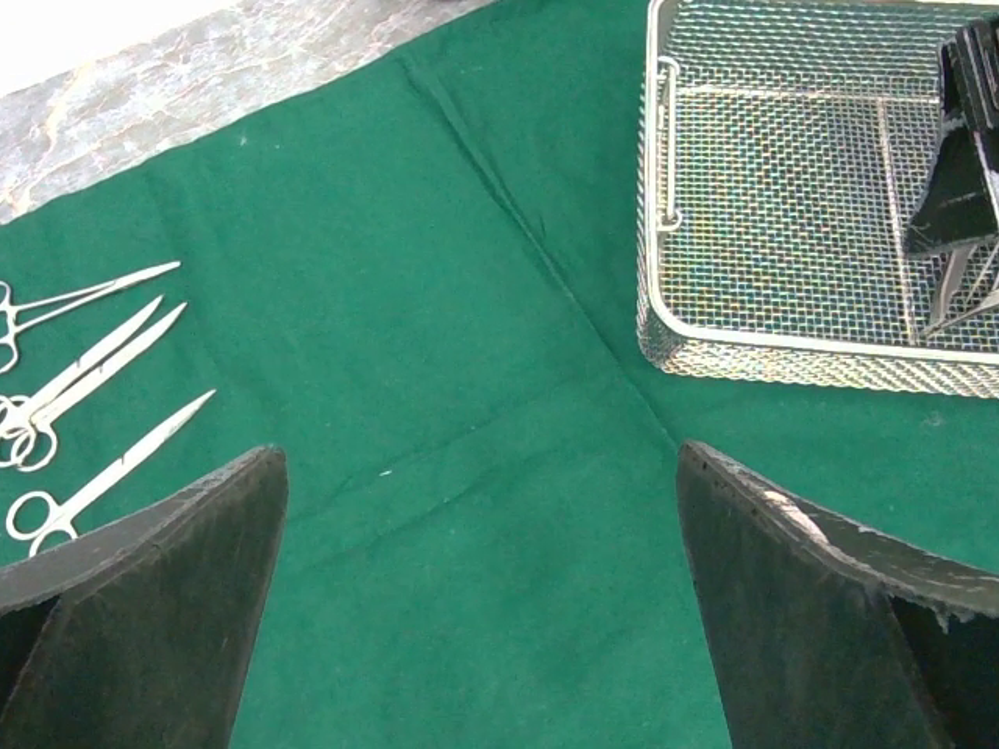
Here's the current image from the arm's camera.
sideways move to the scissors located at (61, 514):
Left 9.5 in
